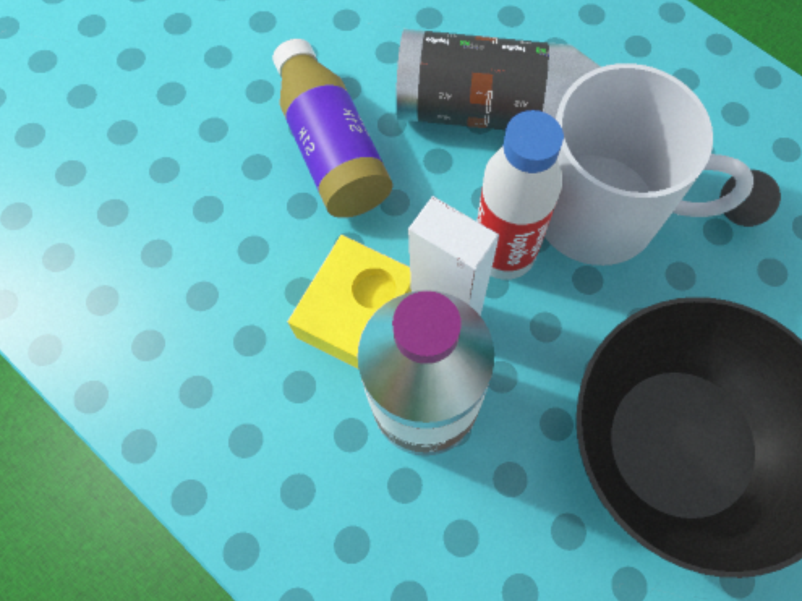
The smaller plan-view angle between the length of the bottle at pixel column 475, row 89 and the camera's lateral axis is 7 degrees.
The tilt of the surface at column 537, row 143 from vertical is 90 degrees.
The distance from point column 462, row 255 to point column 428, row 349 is 0.07 m.
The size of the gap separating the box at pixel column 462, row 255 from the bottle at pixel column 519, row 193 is 0.03 m.
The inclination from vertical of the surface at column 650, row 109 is 0 degrees.
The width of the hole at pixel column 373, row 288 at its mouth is 0.03 m.
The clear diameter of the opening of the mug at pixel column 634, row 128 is 0.09 m.
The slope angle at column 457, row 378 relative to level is 56 degrees.
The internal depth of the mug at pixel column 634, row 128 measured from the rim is 0.10 m.
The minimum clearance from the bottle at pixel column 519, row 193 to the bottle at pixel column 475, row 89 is 0.06 m.
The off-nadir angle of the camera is 20 degrees.
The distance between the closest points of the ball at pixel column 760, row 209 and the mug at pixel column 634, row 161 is 0.01 m.
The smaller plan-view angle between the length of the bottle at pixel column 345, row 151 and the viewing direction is 19 degrees.
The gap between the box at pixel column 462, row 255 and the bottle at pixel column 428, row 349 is 0.01 m.
